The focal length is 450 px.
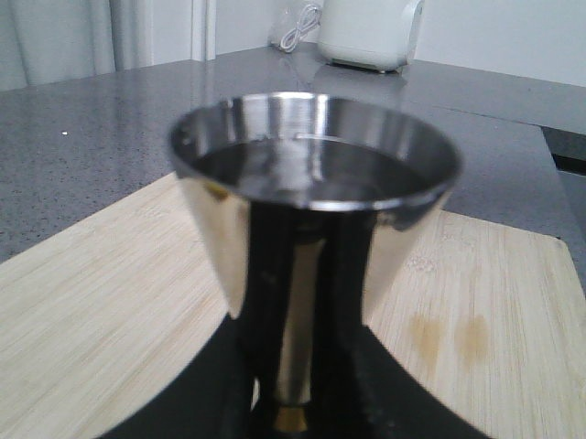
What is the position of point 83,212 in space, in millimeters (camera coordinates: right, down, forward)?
(-143, 8, 309)

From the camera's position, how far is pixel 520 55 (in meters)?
1.17

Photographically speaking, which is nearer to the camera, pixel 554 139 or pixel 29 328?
pixel 29 328

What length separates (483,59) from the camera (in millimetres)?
1200

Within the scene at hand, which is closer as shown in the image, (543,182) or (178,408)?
(178,408)

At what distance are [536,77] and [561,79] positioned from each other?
5.9 centimetres

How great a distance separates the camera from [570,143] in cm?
69.7

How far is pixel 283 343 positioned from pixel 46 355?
0.449 feet

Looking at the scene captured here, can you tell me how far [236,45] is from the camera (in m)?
1.02

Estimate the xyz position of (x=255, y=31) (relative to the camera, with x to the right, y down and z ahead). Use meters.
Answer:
(-0.090, -0.407, 1.088)

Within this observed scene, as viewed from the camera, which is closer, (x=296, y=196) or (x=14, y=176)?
(x=296, y=196)

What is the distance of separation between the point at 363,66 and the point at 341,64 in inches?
2.33

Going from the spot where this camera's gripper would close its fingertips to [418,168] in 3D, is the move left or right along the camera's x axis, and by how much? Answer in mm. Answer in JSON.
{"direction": "right", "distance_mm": 28}

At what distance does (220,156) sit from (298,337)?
0.04 meters

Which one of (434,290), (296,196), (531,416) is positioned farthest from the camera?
(434,290)

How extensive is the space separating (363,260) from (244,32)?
1059 mm

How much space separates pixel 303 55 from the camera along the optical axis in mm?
1096

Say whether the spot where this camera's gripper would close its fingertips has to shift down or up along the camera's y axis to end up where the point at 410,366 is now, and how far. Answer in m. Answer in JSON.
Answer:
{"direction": "down", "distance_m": 0.035}

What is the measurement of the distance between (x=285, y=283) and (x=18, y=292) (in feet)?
0.60

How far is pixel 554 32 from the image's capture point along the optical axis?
1.12 m

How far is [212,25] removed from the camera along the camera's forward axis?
0.89 meters

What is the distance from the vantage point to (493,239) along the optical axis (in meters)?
0.30

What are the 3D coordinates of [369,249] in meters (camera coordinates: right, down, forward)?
(0.011, 0.007, 0.065)

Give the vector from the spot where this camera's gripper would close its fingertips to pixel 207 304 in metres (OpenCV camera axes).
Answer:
(-0.039, 0.014, 0.091)

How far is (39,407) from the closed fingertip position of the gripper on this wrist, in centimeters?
9.8

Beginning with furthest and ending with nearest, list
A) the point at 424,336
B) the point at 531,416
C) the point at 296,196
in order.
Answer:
the point at 424,336 → the point at 531,416 → the point at 296,196

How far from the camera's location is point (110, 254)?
0.23 metres
